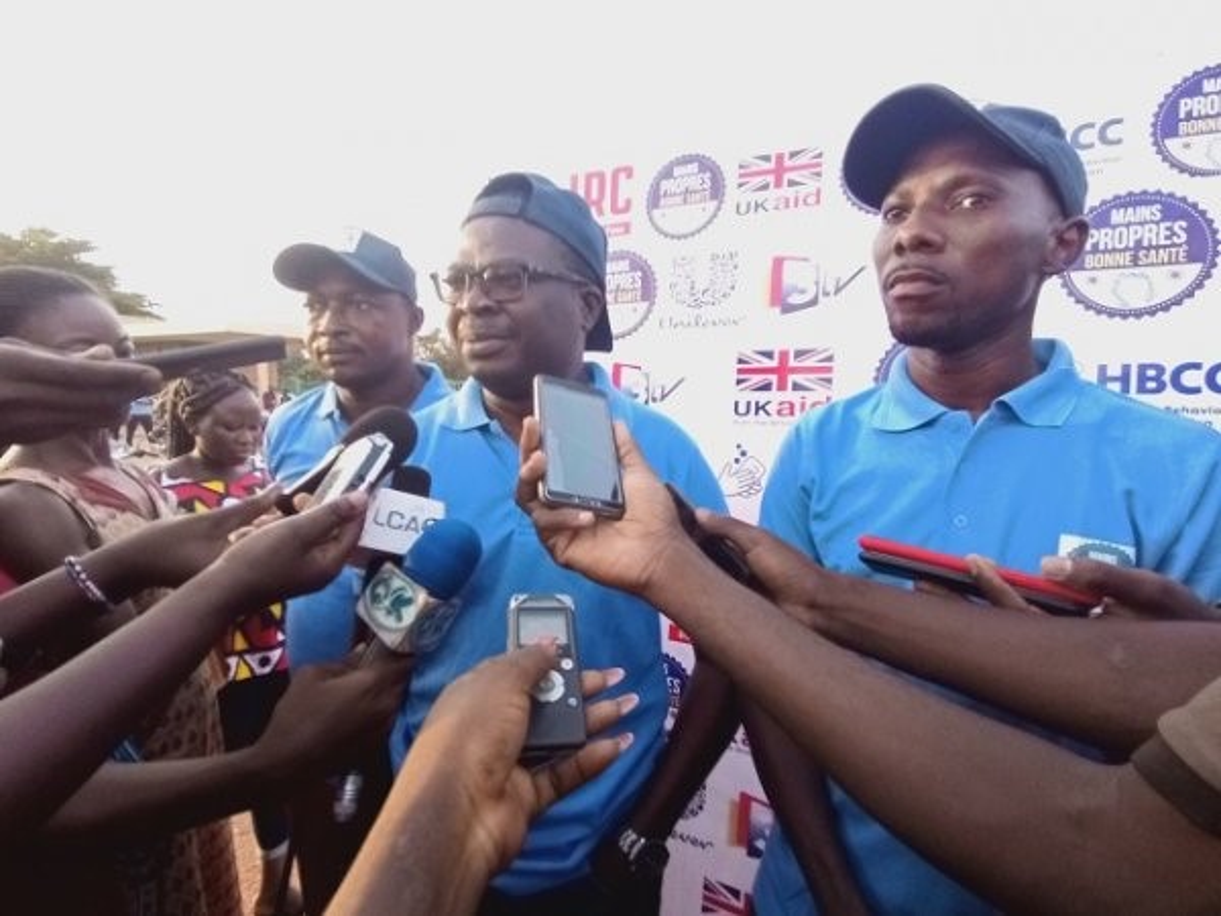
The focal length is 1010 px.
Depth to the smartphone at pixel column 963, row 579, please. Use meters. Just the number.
0.712
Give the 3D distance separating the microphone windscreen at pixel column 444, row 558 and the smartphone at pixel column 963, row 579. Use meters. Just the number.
0.380
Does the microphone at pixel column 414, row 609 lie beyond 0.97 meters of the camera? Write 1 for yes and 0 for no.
0
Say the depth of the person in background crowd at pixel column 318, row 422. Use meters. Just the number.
1.685
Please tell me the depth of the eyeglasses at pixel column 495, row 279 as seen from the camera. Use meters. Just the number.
1.021
